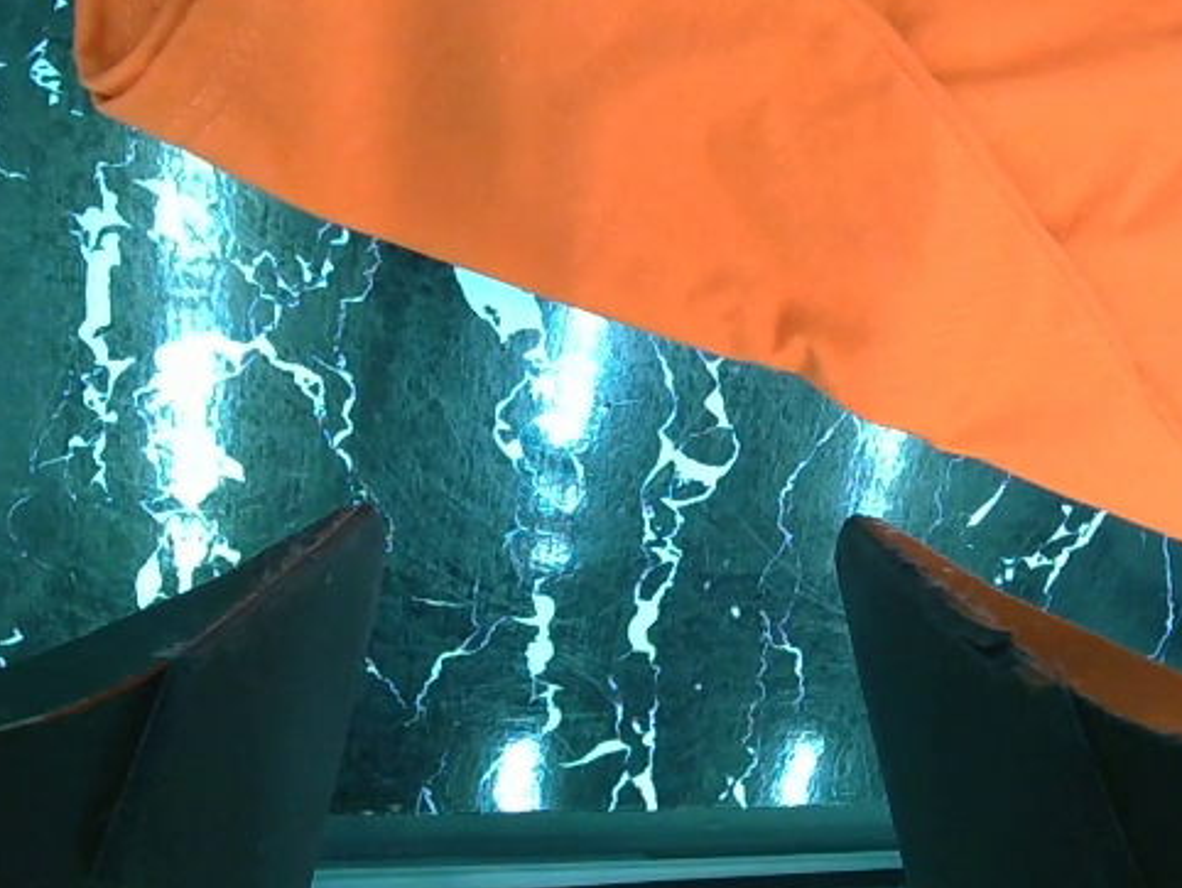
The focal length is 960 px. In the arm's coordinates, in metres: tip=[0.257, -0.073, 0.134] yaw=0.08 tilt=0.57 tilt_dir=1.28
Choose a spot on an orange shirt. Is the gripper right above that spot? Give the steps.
Orange shirt: at (987, 123)
Where the gripper would land: (511, 329)
Offset right in the image ~ 0.131 m
Offset up in the image ~ 0.057 m
Image right, in the arm's axes = (cos(yaw), sin(yaw)) = (cos(0.08), sin(0.08)) = (0.997, 0.080)
Image up, in the arm's axes = (-sin(yaw), cos(yaw)) = (-0.080, 0.997)
Move = offset right * image right + offset up * image up = 0.131 * (0.997, 0.080) + 0.057 * (-0.080, 0.997) = (0.126, 0.067) m
Goal = tip + move = (0.257, -0.073) + (0.126, 0.067) = (0.383, -0.006) m
Length of the move = sqrt(0.126**2 + 0.067**2) = 0.143 m
Lined up (within 0.02 m)? 0.143 >= 0.02, so no
